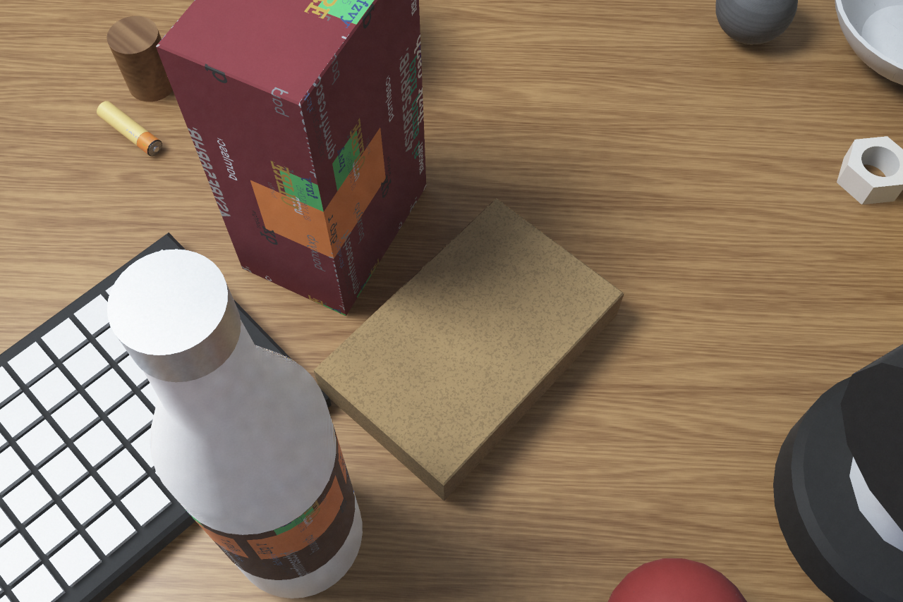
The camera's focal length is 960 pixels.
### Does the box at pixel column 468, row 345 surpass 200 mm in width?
Nope

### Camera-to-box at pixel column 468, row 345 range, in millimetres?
461

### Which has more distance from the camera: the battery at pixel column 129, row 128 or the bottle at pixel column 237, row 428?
battery

